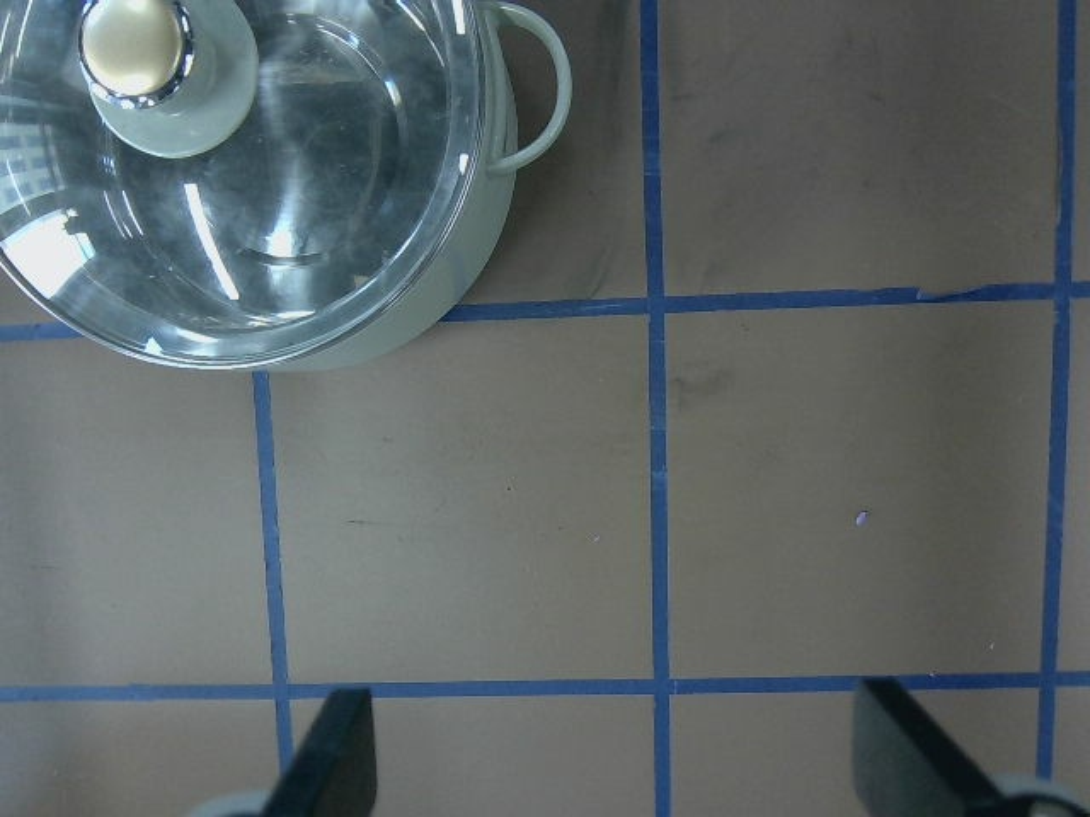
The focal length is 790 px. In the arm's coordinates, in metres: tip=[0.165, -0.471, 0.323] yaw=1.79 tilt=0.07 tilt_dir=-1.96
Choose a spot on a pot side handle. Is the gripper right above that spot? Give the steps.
Pot side handle: at (498, 165)
Spot straight below the gripper: (600, 475)
Gap right in the image ≈ -0.044 m
Gap up in the image ≈ 0.156 m
Image right, in the arm's axes = (cos(yaw), sin(yaw)) = (cos(1.79), sin(1.79)) = (-0.217, 0.976)
Image up, in the arm's axes = (-sin(yaw), cos(yaw)) = (-0.976, -0.217)
Move = gap right × image right + gap up × image up = -0.044 × (-0.217, 0.976) + 0.156 × (-0.976, -0.217) = (-0.143, -0.077) m
New position = tip + move = (0.165, -0.471) + (-0.143, -0.077) = (0.022, -0.548) m
Length of the move = √((-0.143)² + (-0.077)²) = 0.162 m
Lined up (within 0.02 m)? 0.162 ≥ 0.02, so no
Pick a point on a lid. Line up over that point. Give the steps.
Lid: at (213, 208)
Spot straight below the gripper: (600, 475)
Gap right in the image ≈ -0.182 m
Gap up in the image ≈ 0.145 m
Image right, in the arm's axes = (cos(yaw), sin(yaw)) = (cos(1.79), sin(1.79)) = (-0.217, 0.976)
Image up, in the arm's axes = (-sin(yaw), cos(yaw)) = (-0.976, -0.217)
Move = gap right × image right + gap up × image up = -0.182 × (-0.217, 0.976) + 0.145 × (-0.976, -0.217) = (-0.102, -0.209) m
New position = tip + move = (0.165, -0.471) + (-0.102, -0.209) = (0.063, -0.680) m
Length of the move = √((-0.102)² + (-0.209)²) = 0.233 m
Lined up before moving (within 0.02 m)? 0.233 ≥ 0.02, so no
